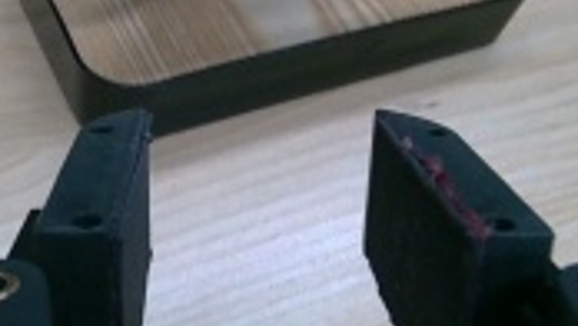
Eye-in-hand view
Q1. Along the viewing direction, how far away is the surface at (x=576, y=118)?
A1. It's 30.9 cm away.

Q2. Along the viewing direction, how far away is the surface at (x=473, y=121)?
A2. It's 29.2 cm away.

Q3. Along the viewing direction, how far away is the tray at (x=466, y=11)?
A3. It's 28.5 cm away.

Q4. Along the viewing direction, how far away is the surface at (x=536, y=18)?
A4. It's 34.4 cm away.

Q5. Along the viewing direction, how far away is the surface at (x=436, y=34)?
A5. It's 29.0 cm away.

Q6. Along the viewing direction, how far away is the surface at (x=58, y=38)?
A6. It's 22.9 cm away.

